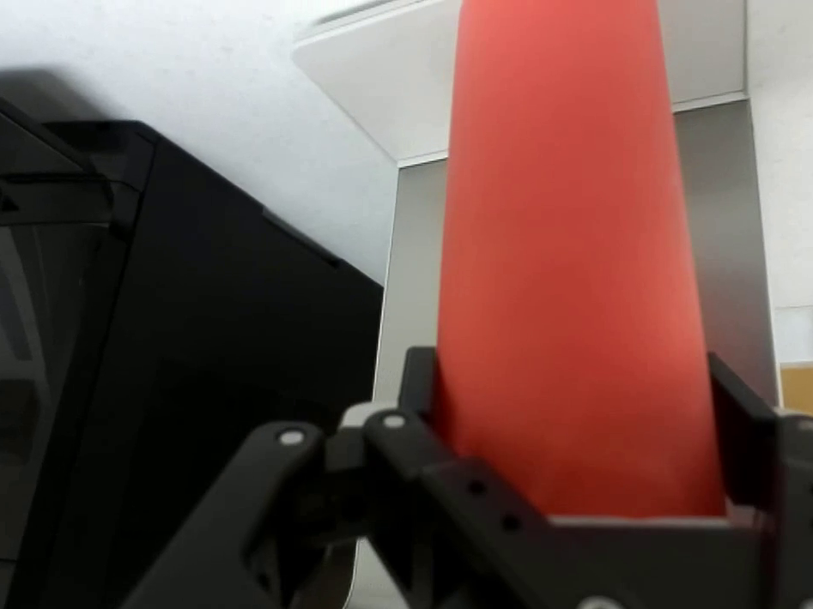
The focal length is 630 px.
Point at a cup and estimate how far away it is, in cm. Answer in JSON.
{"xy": [568, 241], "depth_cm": 14.0}
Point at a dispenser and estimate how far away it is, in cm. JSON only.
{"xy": [414, 283], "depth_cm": 32.5}
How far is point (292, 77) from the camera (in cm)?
31.7
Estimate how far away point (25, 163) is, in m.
0.338
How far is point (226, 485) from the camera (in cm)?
10.0
